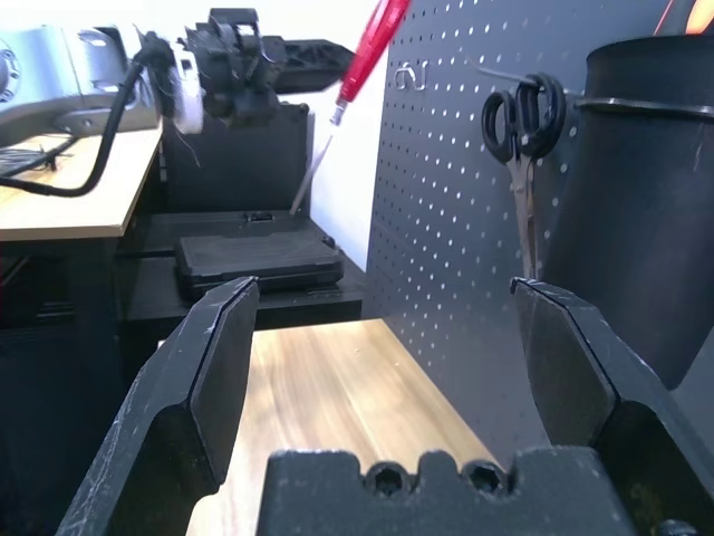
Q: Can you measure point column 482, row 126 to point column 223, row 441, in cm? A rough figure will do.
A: Roughly 30 centimetres in a straight line.
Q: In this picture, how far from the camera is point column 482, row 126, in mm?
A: Approximately 324 millimetres.
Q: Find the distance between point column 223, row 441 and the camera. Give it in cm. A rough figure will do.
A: Looks like 9 centimetres.
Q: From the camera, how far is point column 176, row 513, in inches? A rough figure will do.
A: Roughly 3 inches from the viewpoint.
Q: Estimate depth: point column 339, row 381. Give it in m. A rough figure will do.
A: I'd say 0.47 metres.
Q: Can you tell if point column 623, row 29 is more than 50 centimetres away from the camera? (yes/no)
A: No
